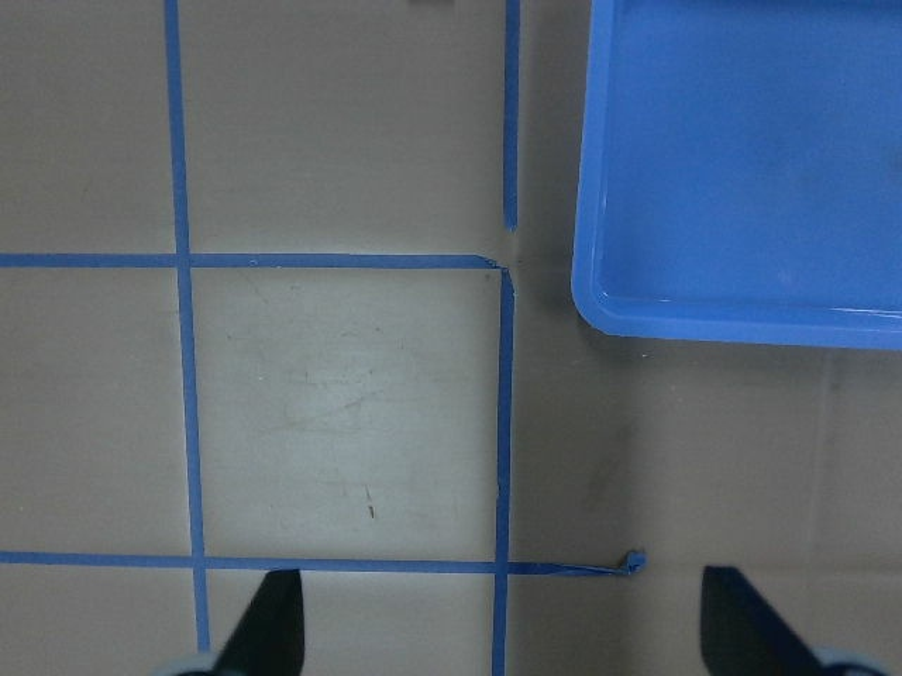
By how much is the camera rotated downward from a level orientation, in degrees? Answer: 82
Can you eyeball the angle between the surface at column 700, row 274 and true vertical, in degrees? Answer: 90
